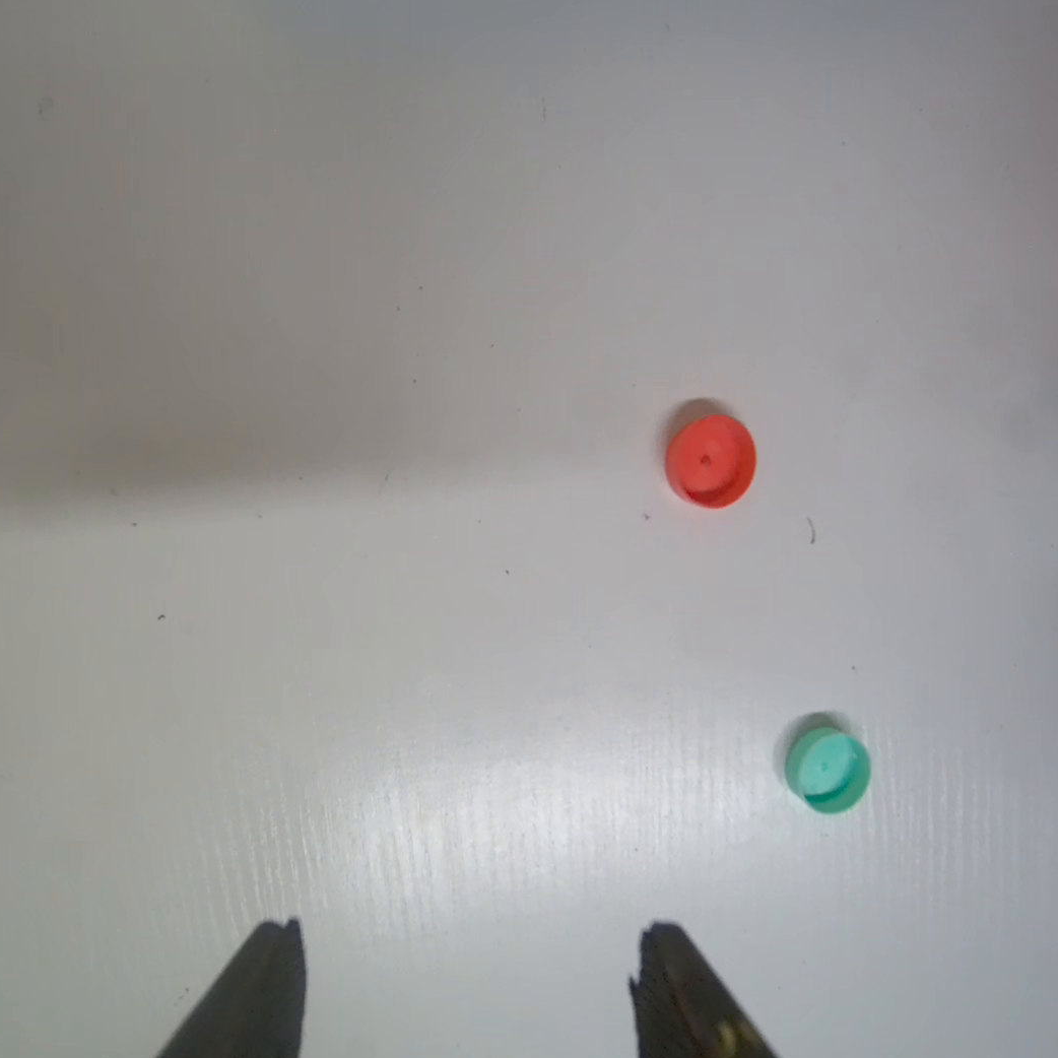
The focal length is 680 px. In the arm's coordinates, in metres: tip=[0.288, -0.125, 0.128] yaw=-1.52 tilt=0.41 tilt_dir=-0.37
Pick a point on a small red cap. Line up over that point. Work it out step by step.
Small red cap: at (714, 455)
Going straight down, the gripper lands at: (404, 711)
Offset right in the picture ≈ 0.096 m
Offset up in the picture ≈ 0.073 m
Picture right, in the arm's axes = (cos(yaw), sin(yaw)) = (cos(-1.52), sin(-1.52)) = (0.051, -0.999)
Picture up, in the arm's axes = (-sin(yaw), cos(yaw)) = (0.999, 0.051)
Move = offset right · picture right + offset up · picture up = 0.096 · (0.051, -0.999) + 0.073 · (0.999, 0.051) = (0.078, -0.092) m
Target = tip + move = (0.288, -0.125) + (0.078, -0.092) = (0.366, -0.217) m
Distance to move = √(0.078² + (-0.092)²) = 0.121 m
Already lined up (within 0.02 m)? 0.121 ≥ 0.02, so no
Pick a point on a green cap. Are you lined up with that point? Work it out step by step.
Green cap: at (830, 768)
Going straight down, the gripper lands at: (404, 711)
Offset right in the picture ≈ 0.143 m
Offset up in the picture ≈ -0.025 m
Picture right, in the arm's axes = (cos(yaw), sin(yaw)) = (cos(-1.52), sin(-1.52)) = (0.051, -0.999)
Picture up, in the arm's axes = (-sin(yaw), cos(yaw)) = (0.999, 0.051)
Move = offset right · picture right + offset up · picture up = 0.143 · (0.051, -0.999) + (-0.025) · (0.999, 0.051) = (-0.018, -0.144) m
Target = tip + move = (0.288, -0.125) + (-0.018, -0.144) = (0.270, -0.269) m
Distance to move = √((-0.018)² + (-0.144)²) = 0.145 m
Lined up (within 0.02 m)? 0.145 ≥ 0.02, so no
